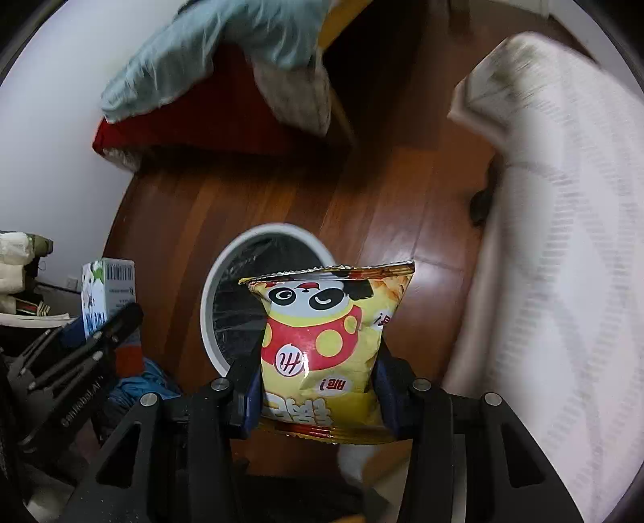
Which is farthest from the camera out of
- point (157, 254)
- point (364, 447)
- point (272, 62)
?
point (157, 254)

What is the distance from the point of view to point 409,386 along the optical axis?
7.5 centimetres

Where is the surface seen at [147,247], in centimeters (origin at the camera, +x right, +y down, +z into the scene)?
(-84.7, -12.7, 99.6)

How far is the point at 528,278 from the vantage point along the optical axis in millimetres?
97

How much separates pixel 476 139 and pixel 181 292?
1084 millimetres

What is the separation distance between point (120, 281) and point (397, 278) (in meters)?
0.180

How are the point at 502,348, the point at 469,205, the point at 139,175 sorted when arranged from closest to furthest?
1. the point at 502,348
2. the point at 469,205
3. the point at 139,175

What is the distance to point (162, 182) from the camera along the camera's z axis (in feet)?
3.569

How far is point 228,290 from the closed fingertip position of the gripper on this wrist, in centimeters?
33.0

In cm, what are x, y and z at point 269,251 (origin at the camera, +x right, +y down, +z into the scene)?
(-8.3, -3.5, 40.3)

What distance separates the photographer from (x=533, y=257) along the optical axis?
0.095m

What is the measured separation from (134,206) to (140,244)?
1.300 feet

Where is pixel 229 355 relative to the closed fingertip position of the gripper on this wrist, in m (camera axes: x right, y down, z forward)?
(-0.150, 0.099, 0.243)

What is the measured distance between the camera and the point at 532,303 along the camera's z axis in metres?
0.088

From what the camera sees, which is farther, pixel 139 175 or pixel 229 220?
pixel 139 175

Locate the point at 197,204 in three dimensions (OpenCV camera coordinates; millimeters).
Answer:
(-494, -274, 885)

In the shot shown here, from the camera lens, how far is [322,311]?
10.0cm

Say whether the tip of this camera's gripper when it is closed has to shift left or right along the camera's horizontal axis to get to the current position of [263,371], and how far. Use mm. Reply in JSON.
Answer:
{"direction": "left", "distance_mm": 23}

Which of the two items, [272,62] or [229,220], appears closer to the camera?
[272,62]

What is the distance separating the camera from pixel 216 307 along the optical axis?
15.65 inches

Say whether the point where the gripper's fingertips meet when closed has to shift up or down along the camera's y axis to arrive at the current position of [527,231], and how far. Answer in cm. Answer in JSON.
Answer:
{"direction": "up", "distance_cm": 6.1}

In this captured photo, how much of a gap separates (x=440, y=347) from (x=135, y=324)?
520mm

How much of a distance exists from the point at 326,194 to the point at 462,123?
0.414 metres

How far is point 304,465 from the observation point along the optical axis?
0.507 meters

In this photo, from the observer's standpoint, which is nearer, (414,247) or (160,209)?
(414,247)

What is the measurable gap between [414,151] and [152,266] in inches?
43.77

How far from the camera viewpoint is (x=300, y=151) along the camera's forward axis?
2.390 feet
